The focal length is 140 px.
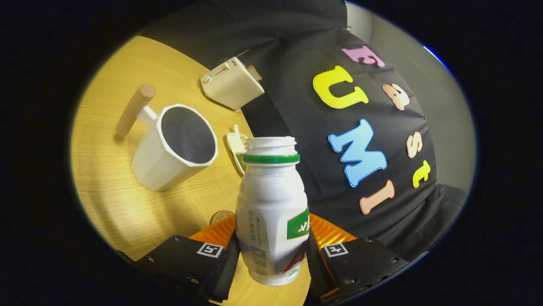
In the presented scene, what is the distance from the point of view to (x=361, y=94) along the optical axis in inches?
23.98

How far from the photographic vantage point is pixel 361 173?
0.64m

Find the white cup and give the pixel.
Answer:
[173,146]

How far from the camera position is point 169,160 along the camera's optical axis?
0.312 ft

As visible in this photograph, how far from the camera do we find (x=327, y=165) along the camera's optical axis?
2.245ft

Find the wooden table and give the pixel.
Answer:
(110,199)

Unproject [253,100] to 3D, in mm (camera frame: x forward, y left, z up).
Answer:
(745, 124, 386)

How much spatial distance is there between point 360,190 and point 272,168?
76.5 centimetres

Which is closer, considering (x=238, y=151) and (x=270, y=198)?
(x=270, y=198)

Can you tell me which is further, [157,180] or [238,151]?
[238,151]

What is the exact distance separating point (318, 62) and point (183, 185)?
3.173ft

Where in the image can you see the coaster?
(220, 217)

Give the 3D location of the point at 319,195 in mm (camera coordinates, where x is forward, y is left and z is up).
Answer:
(703, -246, -231)

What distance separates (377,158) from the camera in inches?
24.27

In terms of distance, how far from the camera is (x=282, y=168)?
0.09 metres

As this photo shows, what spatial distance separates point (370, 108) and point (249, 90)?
660mm

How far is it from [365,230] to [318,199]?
1.502 feet

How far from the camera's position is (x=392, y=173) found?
596 mm

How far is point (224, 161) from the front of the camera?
0.33 m
